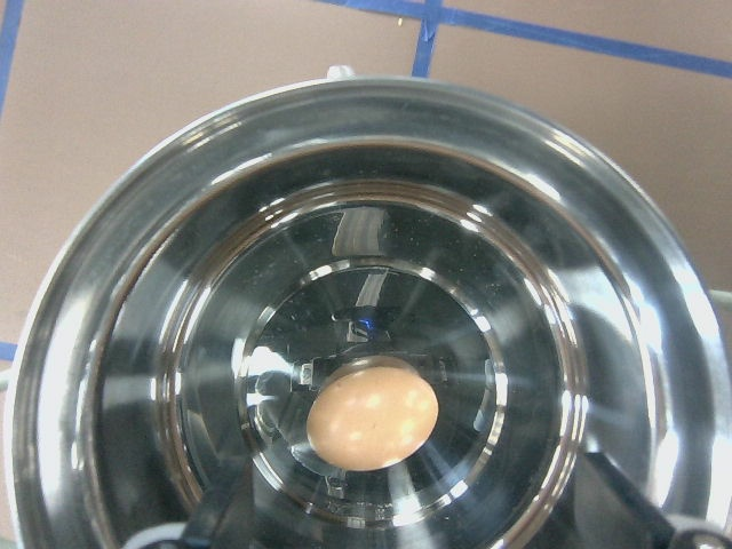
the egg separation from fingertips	70 mm
